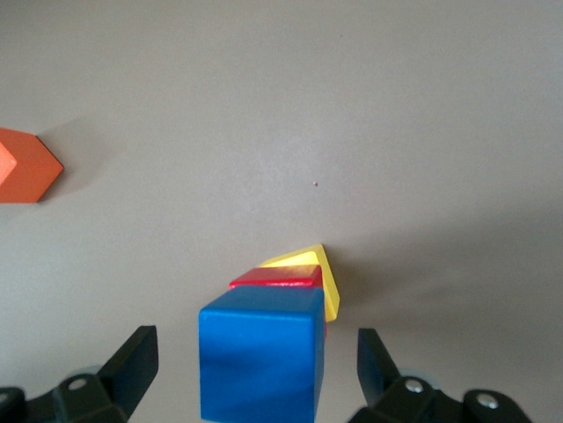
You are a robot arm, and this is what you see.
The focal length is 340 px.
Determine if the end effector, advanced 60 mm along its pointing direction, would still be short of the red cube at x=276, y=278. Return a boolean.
false
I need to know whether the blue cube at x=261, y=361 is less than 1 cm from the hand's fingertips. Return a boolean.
false
